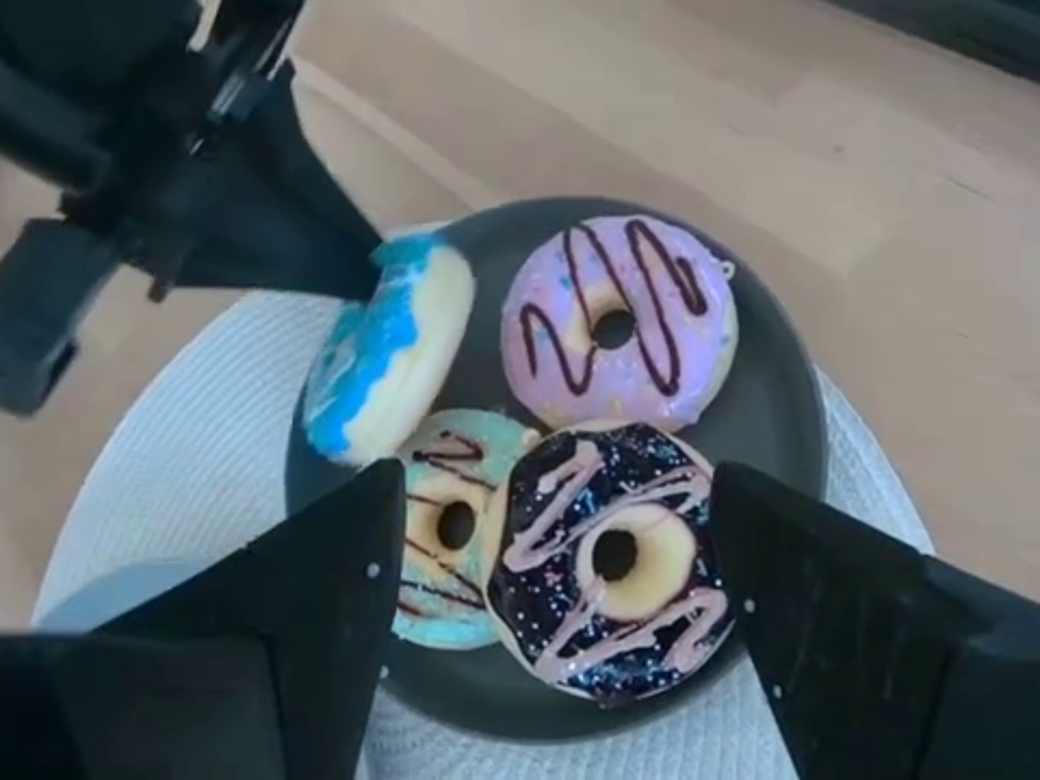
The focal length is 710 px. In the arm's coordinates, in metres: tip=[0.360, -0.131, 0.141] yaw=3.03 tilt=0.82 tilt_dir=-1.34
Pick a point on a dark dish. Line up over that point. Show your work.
Dark dish: pixel (787, 434)
Going straight down, the gripper lands at: (669, 596)
Error right in the image ≈ 0.040 m
Error up in the image ≈ 0.053 m
Image right, in the arm's axes = (cos(yaw), sin(yaw)) = (cos(3.03), sin(3.03)) = (-0.994, 0.111)
Image up, in the arm's axes = (-sin(yaw), cos(yaw)) = (-0.111, -0.994)
Move = error right × image right + error up × image up = 0.040 × (-0.994, 0.111) + 0.053 × (-0.111, -0.994) = (-0.046, -0.048) m
Target = tip + move = (0.360, -0.131) + (-0.046, -0.048) = (0.314, -0.179) m
Distance to move = √((-0.046)² + (-0.048)²) = 0.066 m
Lined up already (within 0.02 m)? 0.066 ≥ 0.02, so no
